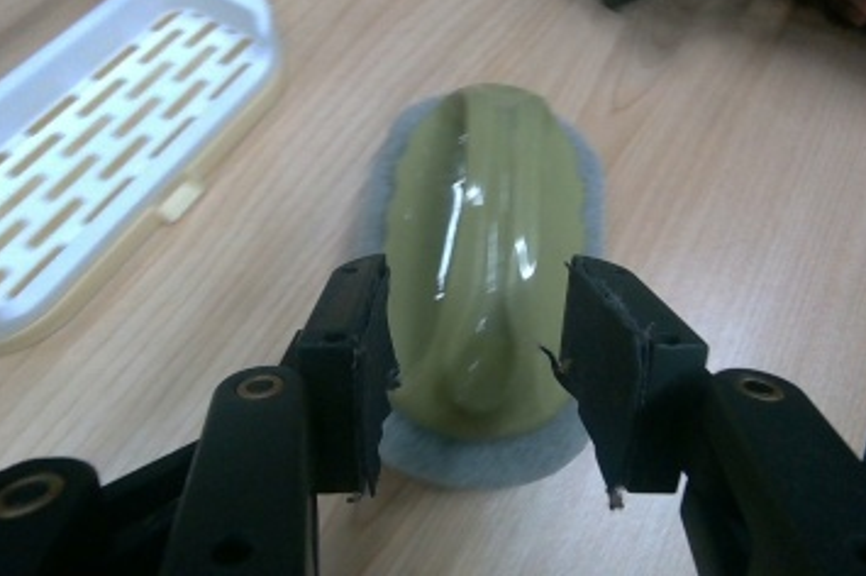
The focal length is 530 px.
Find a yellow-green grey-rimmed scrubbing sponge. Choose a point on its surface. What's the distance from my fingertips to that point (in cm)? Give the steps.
Where the fingertips would meet: pixel (474, 318), depth ≈ 11.4 cm
Yellow-green grey-rimmed scrubbing sponge: pixel (484, 184), depth ≈ 14.4 cm
Ahead = object depth - fingertip depth = 14.4 - 11.4 = 3.0 cm
Right of the fingertips ≈ 0.5 cm
Down from the fingertips ≈ -3.4 cm
Total distance = sqrt(ahead^2 + right^2 + down^2) = sqrt(3.0^2 + 0.5^2 + (-3.4)^2) = 4.6 cm
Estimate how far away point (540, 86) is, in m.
0.226
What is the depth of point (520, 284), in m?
0.140
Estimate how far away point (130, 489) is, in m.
0.063
